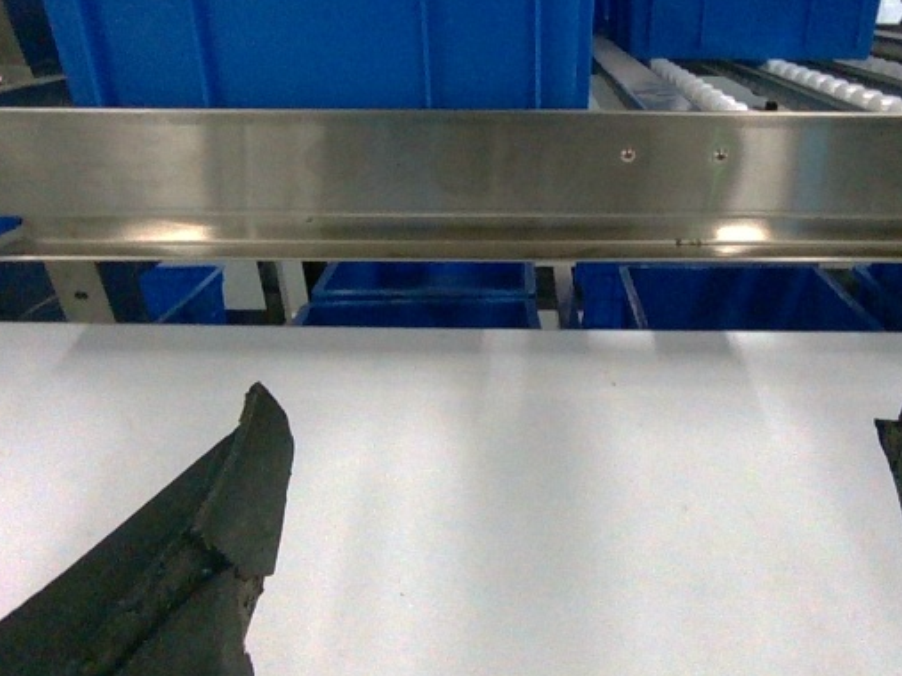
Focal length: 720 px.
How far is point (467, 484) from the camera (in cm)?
42.0
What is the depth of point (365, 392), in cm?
48.7
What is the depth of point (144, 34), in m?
0.43
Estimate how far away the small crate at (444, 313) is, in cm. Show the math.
Real size ≈ 34.6 cm
Endpoints: (299, 313), (536, 313)
Size in the image = 536 − 299 = 237 px
Depth = focal length × real size / size in the image = 720 × 34.6 / 237 = 105.1 cm
